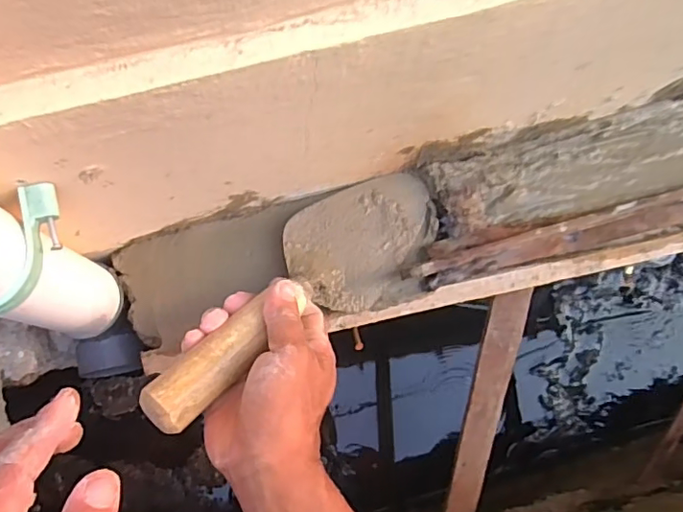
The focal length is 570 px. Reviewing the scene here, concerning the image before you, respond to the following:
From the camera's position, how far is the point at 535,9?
29.5 centimetres

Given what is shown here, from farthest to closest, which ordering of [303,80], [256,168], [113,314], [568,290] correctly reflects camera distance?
[568,290] > [113,314] > [256,168] > [303,80]

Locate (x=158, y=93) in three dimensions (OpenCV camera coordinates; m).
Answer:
(-0.085, -0.074, 0.260)

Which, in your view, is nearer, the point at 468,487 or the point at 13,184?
the point at 13,184

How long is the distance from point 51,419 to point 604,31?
34.9 cm

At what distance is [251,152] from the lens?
35.6 cm

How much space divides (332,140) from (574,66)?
6.05 inches

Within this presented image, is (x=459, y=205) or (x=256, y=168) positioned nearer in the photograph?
(x=256, y=168)

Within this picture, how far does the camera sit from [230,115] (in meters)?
0.301

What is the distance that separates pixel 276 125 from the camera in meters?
0.326

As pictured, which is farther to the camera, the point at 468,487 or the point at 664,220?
the point at 468,487

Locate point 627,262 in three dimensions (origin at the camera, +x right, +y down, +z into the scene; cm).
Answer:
(22.6, 0.7, 48.1)

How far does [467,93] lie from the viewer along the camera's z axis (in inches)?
14.03

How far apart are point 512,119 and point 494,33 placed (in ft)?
0.444

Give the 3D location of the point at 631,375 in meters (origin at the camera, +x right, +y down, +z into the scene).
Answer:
(0.431, 0.183, 0.888)

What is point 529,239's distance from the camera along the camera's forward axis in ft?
1.448

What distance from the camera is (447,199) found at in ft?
1.502

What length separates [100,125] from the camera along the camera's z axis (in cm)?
27.1

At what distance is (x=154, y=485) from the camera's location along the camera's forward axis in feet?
2.554

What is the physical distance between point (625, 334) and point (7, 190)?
863mm

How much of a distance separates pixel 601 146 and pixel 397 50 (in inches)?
10.42

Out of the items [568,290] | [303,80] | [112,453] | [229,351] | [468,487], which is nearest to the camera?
[303,80]

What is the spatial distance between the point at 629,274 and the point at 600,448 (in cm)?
27.1
